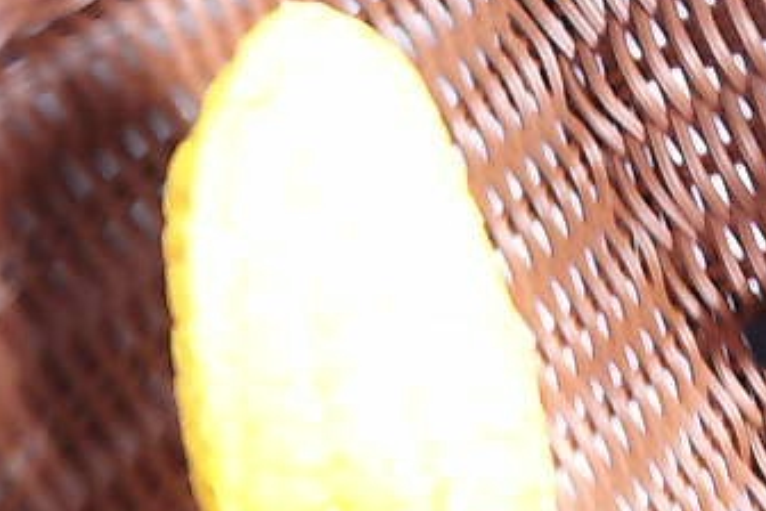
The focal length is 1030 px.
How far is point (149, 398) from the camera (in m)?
0.182
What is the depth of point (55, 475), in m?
0.173
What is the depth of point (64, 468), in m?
0.173
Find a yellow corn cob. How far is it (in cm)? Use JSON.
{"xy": [361, 455], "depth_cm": 10.7}
